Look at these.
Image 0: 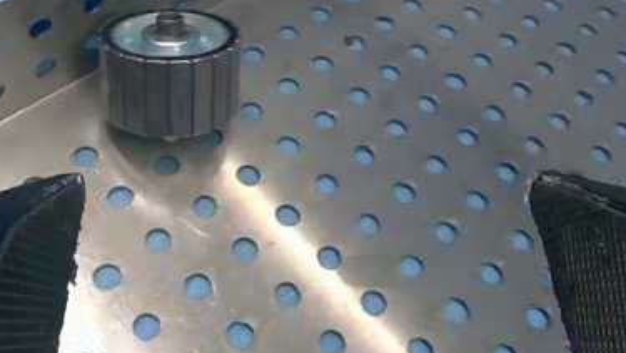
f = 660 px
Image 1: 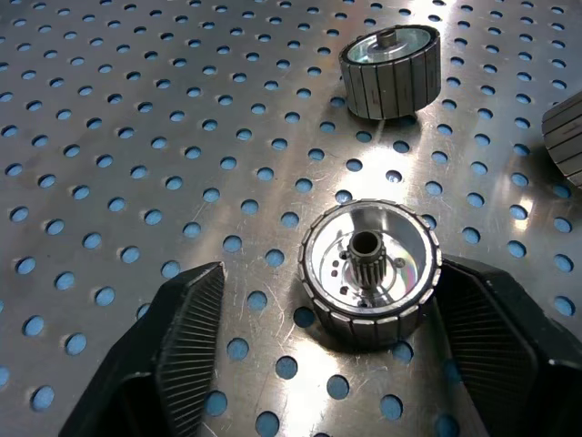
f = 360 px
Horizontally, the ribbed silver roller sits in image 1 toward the right.
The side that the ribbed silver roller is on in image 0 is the left.
